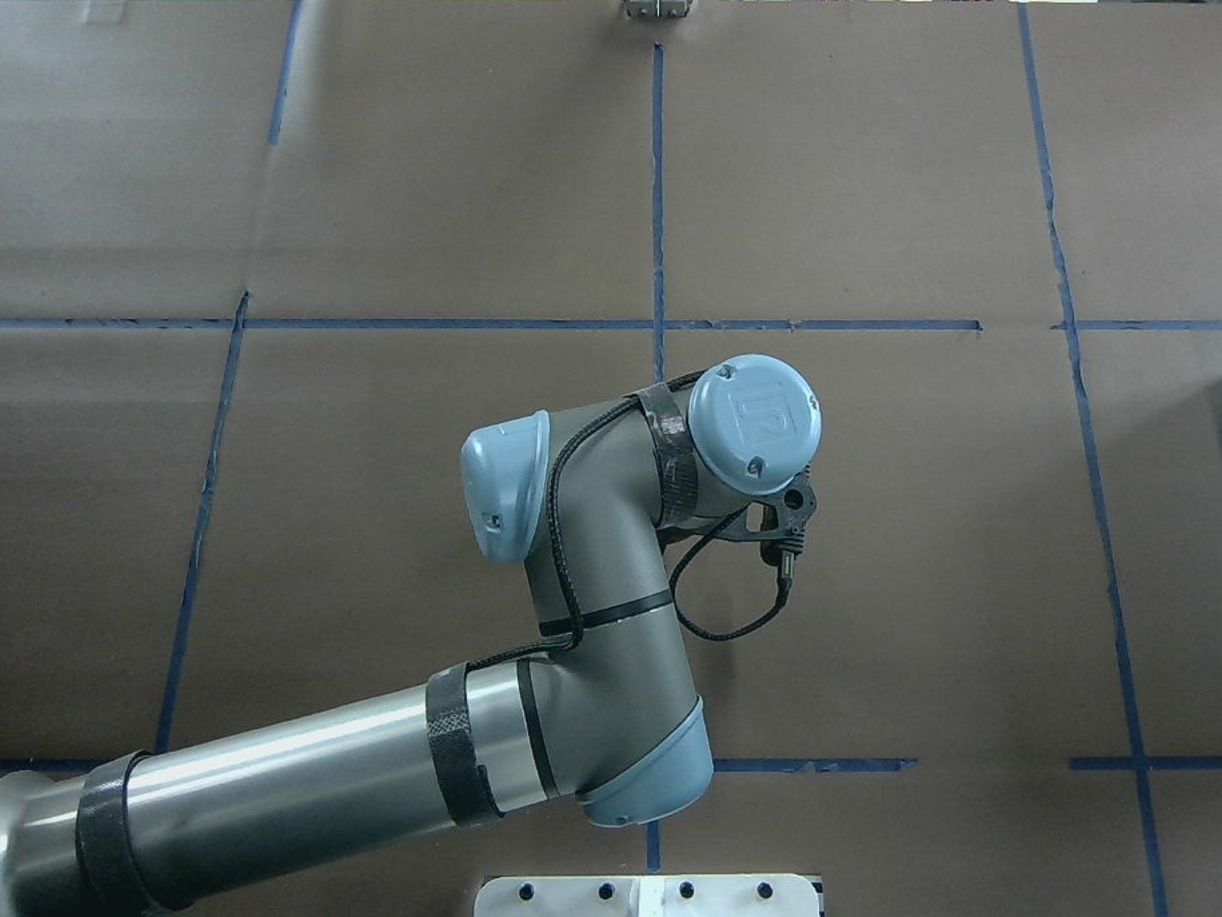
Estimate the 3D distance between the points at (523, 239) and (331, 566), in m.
0.36
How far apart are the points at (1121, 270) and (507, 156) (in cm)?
63.3
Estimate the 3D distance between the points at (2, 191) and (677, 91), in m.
0.69
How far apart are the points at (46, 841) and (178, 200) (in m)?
0.69
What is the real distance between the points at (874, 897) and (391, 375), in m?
0.61
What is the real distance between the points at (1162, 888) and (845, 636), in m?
0.31
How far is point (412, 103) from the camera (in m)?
0.98
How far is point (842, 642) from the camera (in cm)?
79.2
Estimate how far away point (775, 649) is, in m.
0.79
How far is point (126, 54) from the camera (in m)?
1.01
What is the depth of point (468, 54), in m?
1.02
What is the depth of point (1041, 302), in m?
0.91
